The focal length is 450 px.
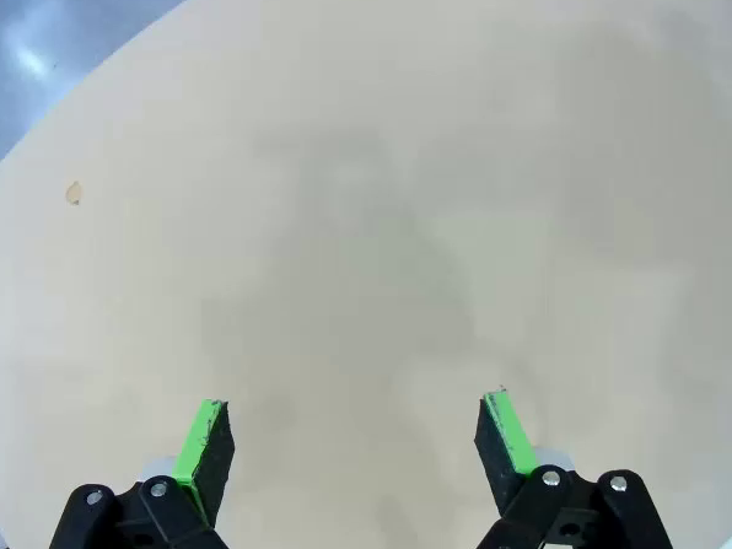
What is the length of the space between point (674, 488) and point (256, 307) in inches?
11.84

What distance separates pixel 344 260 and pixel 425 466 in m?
0.13

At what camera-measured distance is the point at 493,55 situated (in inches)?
10.73

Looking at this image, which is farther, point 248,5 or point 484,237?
point 248,5

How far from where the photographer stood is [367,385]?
0.817 ft

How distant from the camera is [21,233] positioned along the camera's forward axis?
11.22 inches

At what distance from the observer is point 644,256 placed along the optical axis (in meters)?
0.25

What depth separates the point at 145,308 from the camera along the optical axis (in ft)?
0.87

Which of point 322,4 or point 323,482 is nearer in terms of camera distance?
point 323,482

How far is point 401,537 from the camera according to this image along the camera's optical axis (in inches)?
9.22

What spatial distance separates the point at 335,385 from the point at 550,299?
13.5 cm

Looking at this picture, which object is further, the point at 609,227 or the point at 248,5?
the point at 248,5

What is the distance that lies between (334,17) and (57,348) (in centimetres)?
31.5

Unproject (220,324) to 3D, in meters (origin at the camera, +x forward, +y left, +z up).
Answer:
(0.261, 0.089, -0.031)

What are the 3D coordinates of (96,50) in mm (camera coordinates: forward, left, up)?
(1355, 1040, 877)

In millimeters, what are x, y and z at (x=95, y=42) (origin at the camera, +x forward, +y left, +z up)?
(1364, 1064, 927)

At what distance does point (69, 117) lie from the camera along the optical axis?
29.6cm

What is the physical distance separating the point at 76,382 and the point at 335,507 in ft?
0.65

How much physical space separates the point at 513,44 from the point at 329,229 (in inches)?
7.24

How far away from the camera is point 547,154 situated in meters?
0.26

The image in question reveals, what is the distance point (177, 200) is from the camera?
0.902 feet
